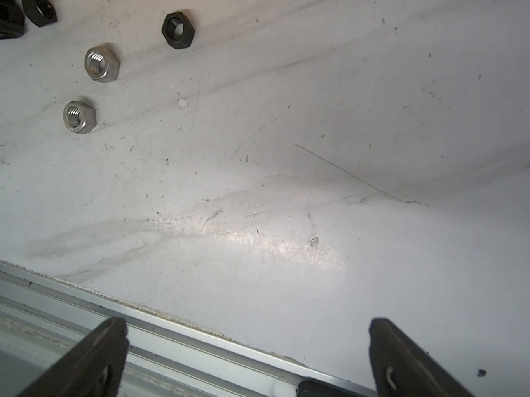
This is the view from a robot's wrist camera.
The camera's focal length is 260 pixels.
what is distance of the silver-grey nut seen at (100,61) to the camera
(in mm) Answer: 223
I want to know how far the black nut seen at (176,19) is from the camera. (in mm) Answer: 196
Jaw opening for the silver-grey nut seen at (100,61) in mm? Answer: 28
